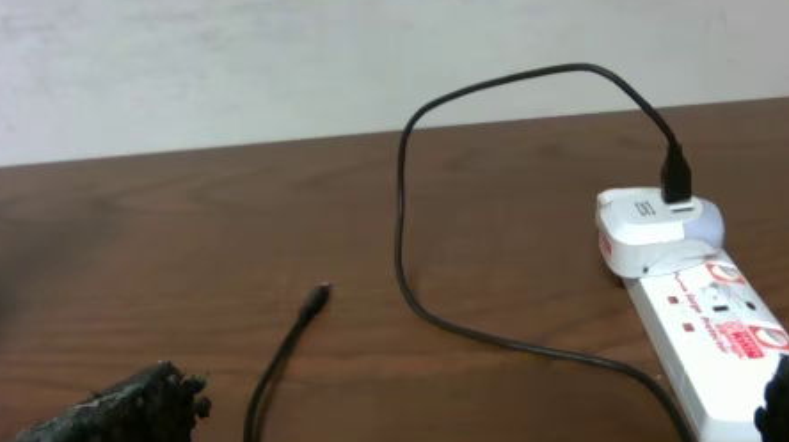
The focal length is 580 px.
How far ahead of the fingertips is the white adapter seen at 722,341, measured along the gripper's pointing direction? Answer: ~6.5 inches
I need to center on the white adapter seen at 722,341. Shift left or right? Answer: right
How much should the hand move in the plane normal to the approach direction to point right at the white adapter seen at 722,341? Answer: 5.1 inches to the right, 4.3 inches down
